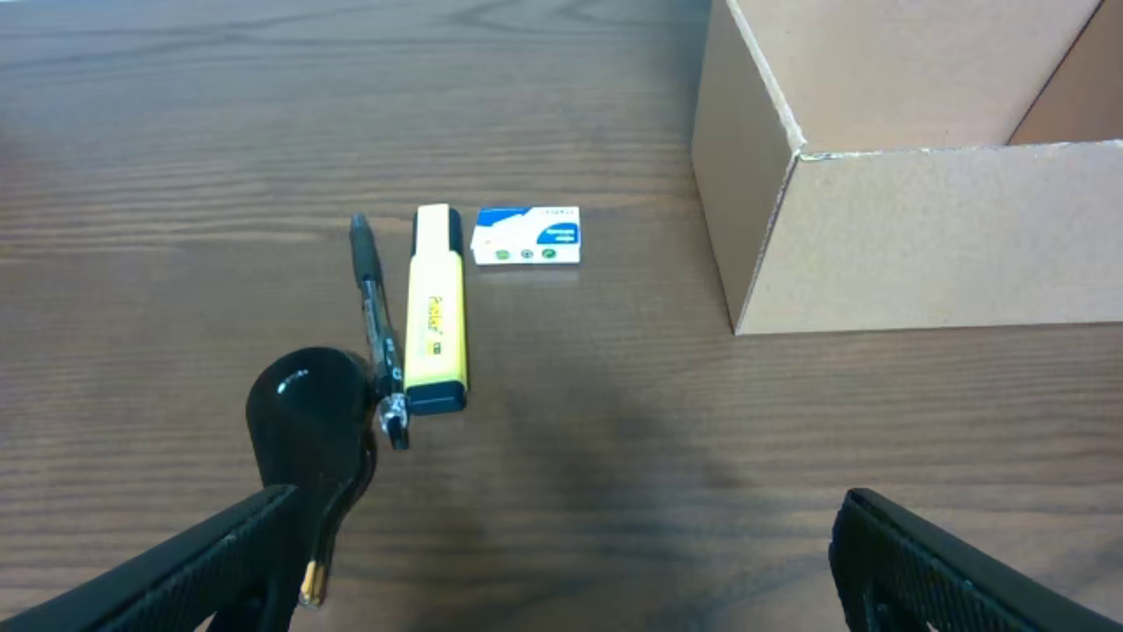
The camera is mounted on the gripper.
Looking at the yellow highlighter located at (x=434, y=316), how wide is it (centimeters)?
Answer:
2.5 centimeters
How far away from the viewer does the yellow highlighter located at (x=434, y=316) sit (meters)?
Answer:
0.249 meters
